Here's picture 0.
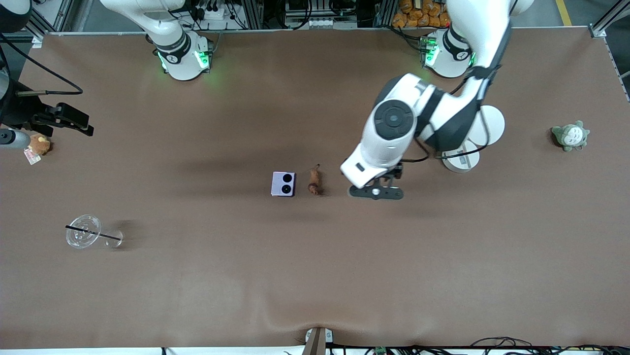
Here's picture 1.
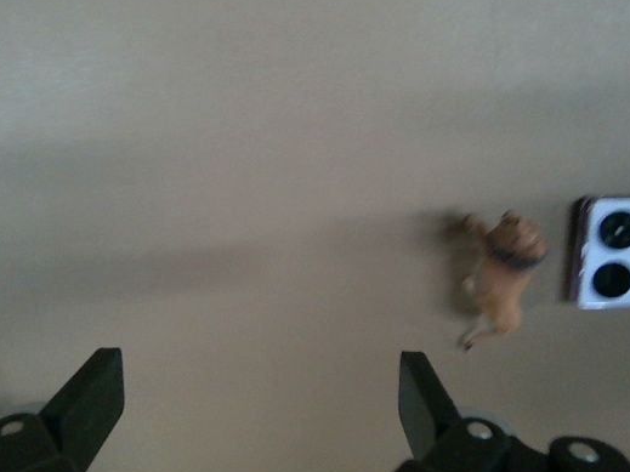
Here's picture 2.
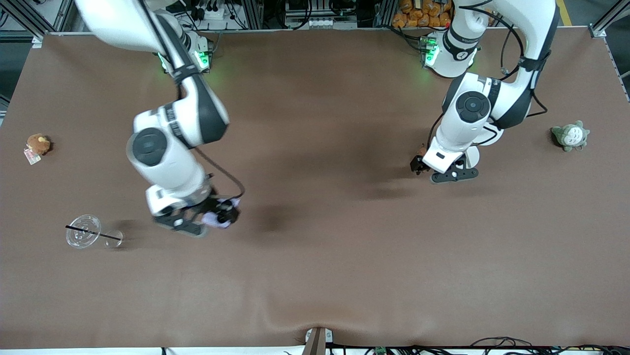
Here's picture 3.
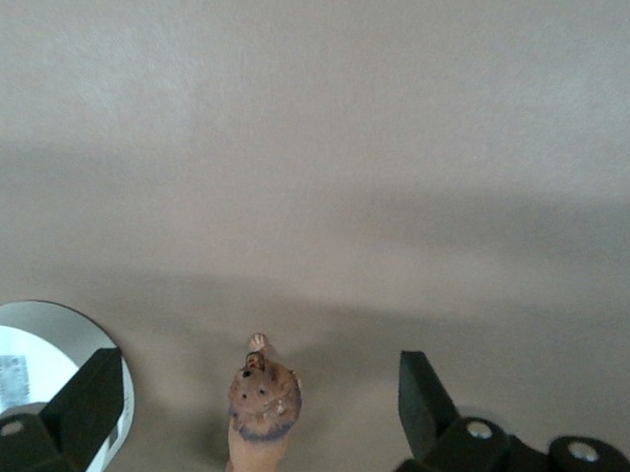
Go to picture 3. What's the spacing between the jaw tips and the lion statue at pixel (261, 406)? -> About 4.1 cm from the lion statue at pixel (261, 406).
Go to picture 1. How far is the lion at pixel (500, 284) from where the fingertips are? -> Looks like 21.5 cm.
